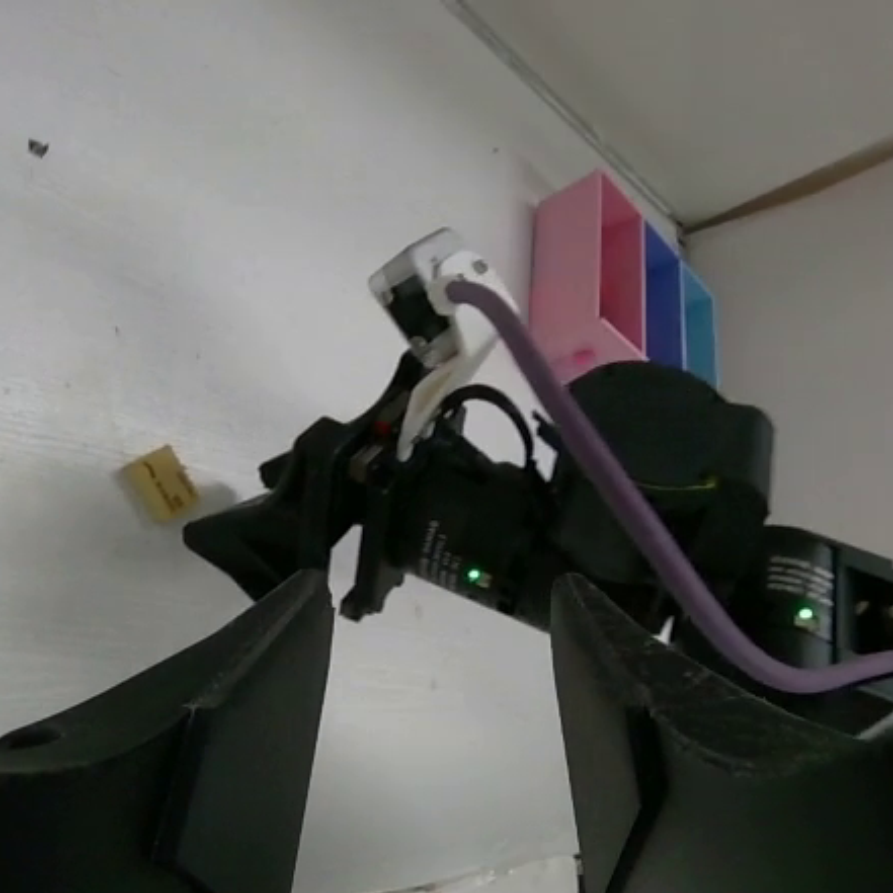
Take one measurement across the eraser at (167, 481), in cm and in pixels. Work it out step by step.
Actual size ≈ 2.4 cm
Edge pixels: (140, 497), (185, 471)
Apparent size = √((185 - 140)² + (497 - 471)²) = 52 px
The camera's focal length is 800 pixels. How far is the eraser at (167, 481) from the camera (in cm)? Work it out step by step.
Depth = focal length × actual size / apparent size = 800 × 2.4 / 52 = 36.9 cm
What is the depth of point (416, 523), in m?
0.311
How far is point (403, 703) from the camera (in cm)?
47.6
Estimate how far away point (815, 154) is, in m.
0.923
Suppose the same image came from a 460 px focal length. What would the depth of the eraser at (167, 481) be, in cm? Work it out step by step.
Depth = focal length × actual size / apparent size = 460 × 2.4 / 52 = 21.2 cm
